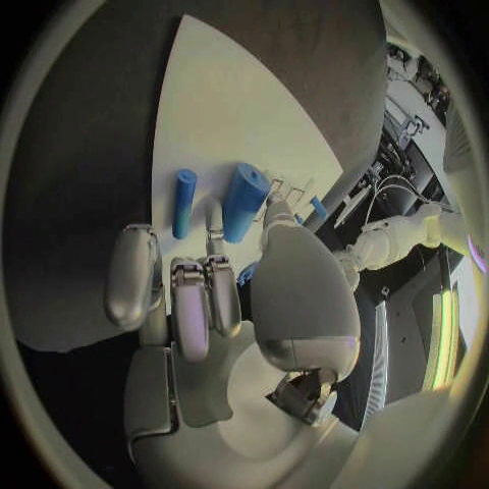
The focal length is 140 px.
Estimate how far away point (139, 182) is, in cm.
7.9
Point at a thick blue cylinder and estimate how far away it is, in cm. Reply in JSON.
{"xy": [245, 200], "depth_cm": 11.1}
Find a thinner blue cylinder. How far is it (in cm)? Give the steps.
Location: (183, 202)
Endpoints: (180, 239), (187, 169)
Apparent span = √((187 − 180)² + (239 − 169)²) = 70 px
Physical span ≈ 4.9 cm
Depth = focal length × physical span ÷ apparent span = 140 × 4.9 ÷ 70 = 9.8 cm
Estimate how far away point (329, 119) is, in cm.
12.5
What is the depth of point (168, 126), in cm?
6.4
